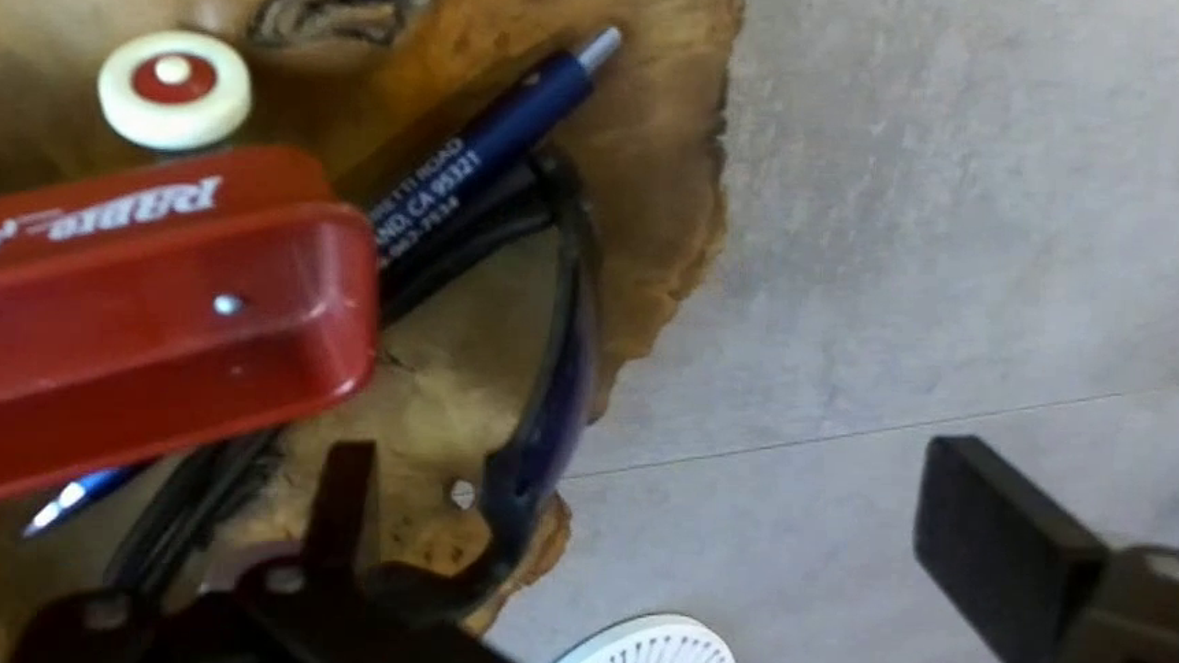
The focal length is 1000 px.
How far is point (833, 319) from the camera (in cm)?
31.3
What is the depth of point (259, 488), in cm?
18.5
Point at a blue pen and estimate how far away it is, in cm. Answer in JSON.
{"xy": [511, 126], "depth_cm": 17.0}
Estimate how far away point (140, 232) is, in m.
0.12
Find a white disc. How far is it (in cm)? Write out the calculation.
Pixel: (182, 126)
Edges: (97, 91), (251, 91)
Apparent size = 251 - 97 = 154 px
Actual size ≈ 2.0 cm
Depth = focal length × actual size / apparent size = 1000 × 2.0 / 154 = 13.0 cm
